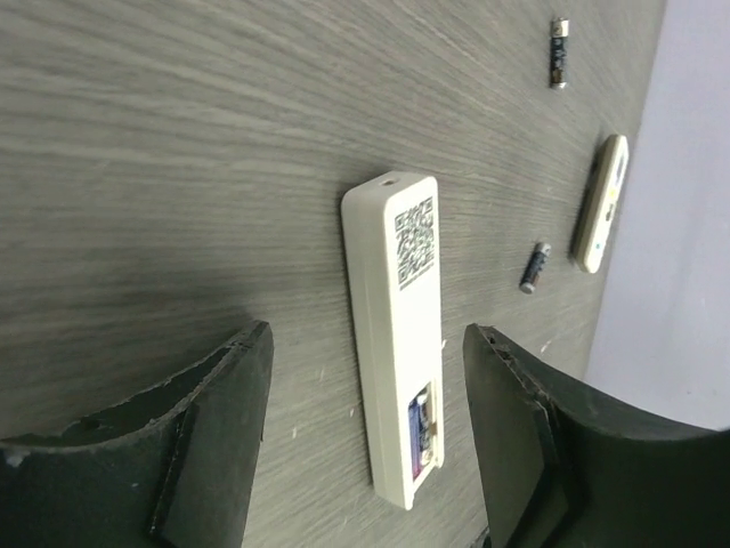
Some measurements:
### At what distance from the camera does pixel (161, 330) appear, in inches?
around 4.9 in

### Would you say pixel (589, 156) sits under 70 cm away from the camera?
yes

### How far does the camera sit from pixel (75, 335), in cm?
around 10.9 cm

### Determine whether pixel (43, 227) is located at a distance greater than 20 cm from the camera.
no

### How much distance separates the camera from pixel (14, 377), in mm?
around 101 mm

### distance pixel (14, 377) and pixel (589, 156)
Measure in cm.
around 47.1 cm

